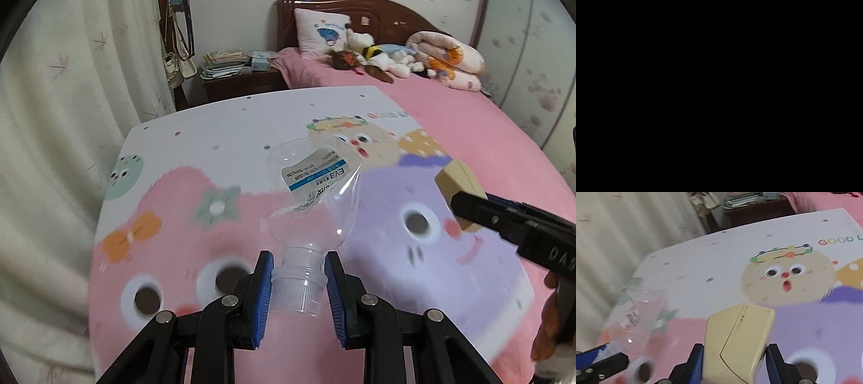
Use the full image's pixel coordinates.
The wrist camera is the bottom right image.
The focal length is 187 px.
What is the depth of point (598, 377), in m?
0.127
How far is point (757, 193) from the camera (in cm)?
111.9
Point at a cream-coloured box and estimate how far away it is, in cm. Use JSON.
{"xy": [738, 347], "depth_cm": 11.7}
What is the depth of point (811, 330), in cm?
22.7
